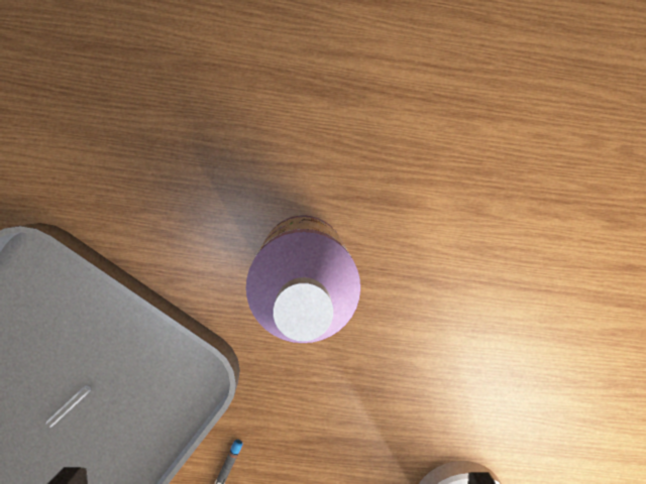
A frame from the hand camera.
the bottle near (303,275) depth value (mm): 230
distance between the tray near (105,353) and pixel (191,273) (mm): 101
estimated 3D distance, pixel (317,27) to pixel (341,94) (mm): 53
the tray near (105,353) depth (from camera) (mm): 364
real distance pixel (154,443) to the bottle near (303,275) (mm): 259
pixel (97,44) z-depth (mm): 328
